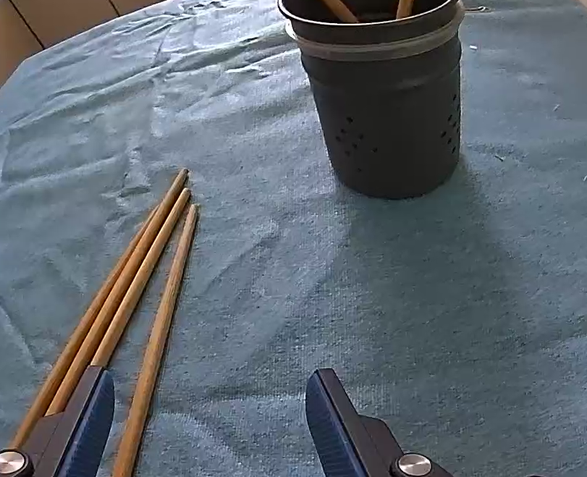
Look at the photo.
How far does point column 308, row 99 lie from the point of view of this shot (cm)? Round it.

29 cm

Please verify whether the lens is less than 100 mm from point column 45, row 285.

No

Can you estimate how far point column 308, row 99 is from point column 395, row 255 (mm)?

139 mm

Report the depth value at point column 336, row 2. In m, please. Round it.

0.19 m

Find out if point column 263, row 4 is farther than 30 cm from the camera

Yes

